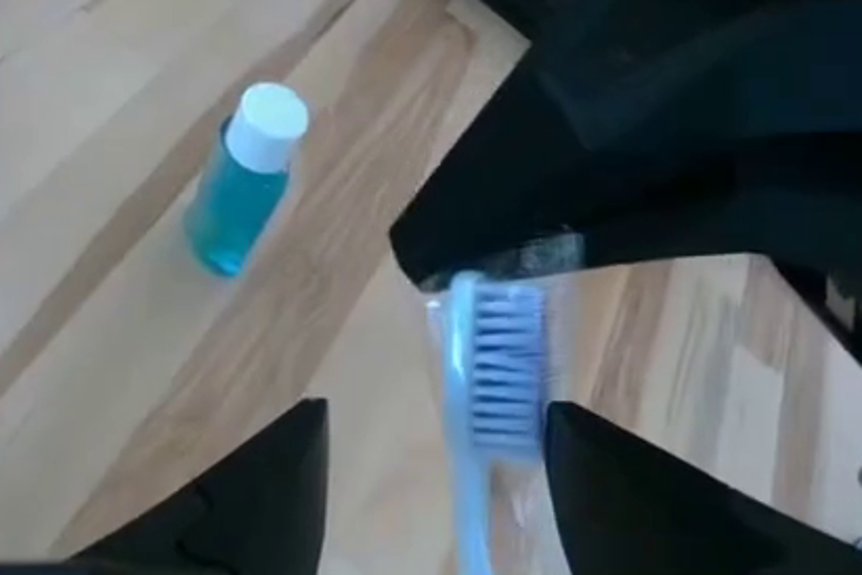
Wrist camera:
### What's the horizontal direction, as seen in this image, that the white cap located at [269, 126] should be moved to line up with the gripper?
right

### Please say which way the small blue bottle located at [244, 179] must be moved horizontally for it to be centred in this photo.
right

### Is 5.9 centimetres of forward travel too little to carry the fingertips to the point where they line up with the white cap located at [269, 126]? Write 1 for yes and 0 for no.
1

